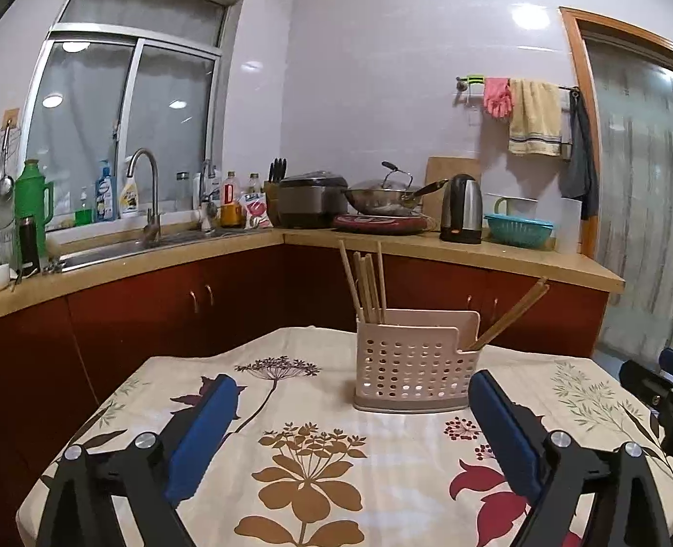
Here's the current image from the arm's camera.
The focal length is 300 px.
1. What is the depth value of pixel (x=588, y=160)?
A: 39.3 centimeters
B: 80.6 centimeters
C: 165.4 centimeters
B
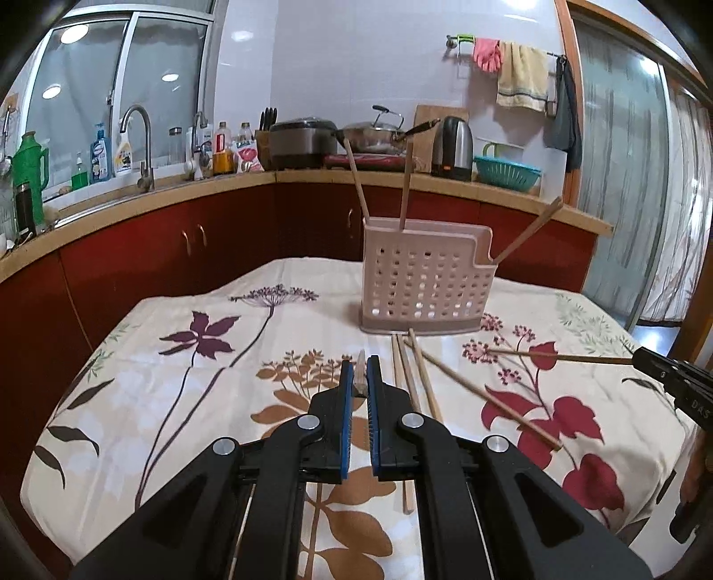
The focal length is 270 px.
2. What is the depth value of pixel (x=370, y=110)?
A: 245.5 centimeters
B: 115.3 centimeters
B
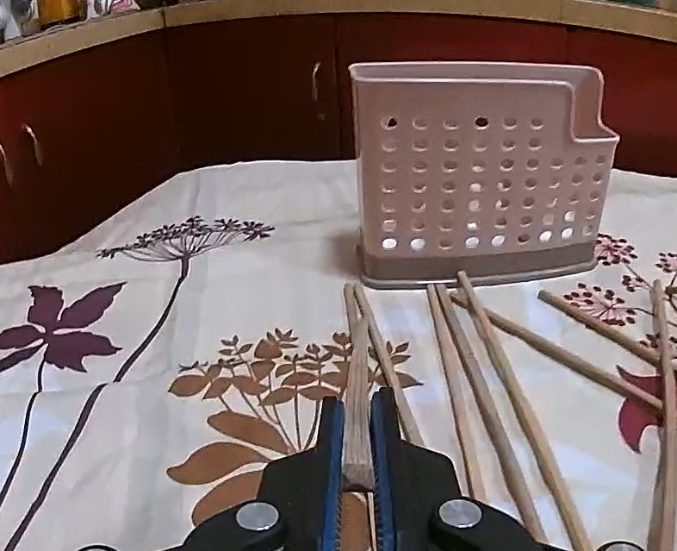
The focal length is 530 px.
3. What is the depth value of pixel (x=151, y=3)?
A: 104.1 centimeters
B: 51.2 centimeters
A
